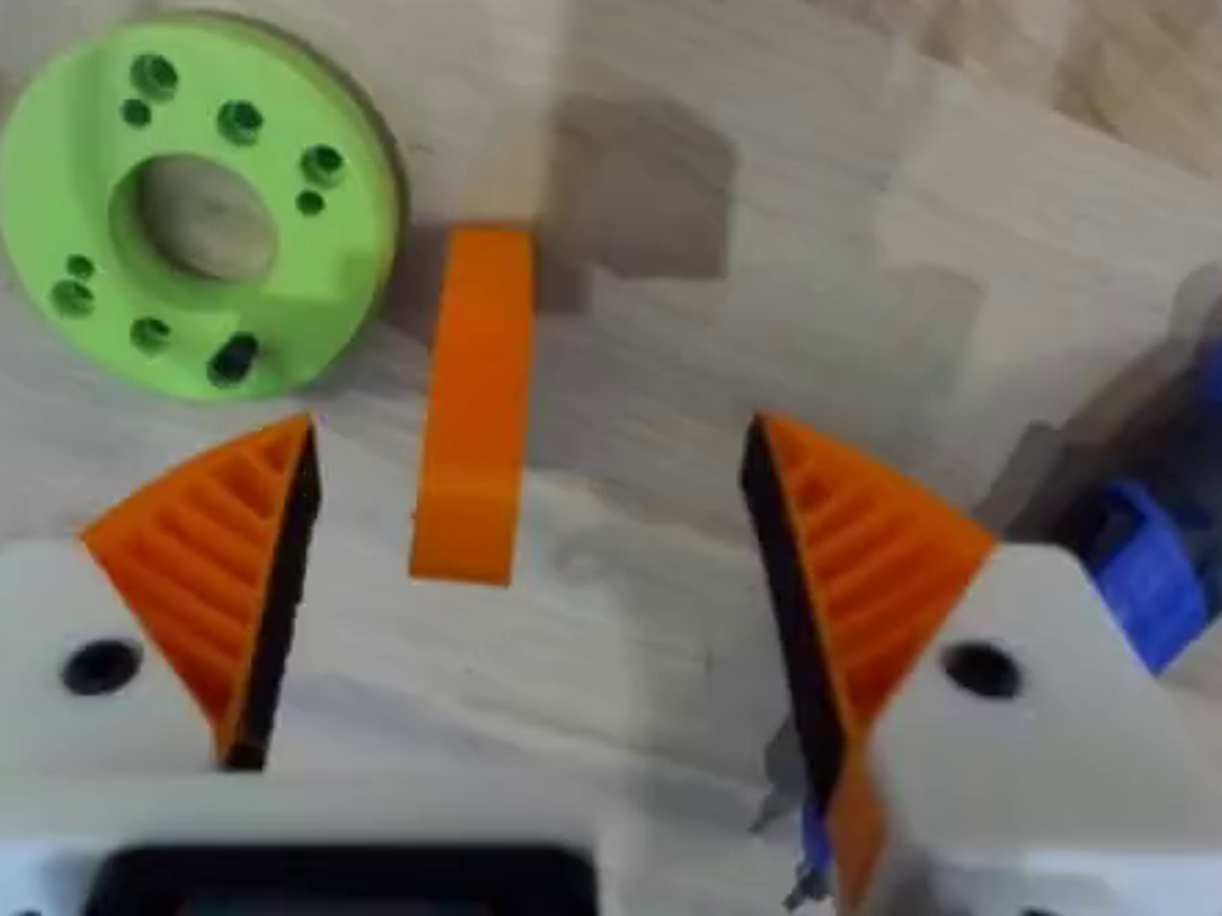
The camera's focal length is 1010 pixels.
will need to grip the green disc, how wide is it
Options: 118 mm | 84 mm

84 mm

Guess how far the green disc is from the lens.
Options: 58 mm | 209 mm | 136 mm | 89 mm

209 mm

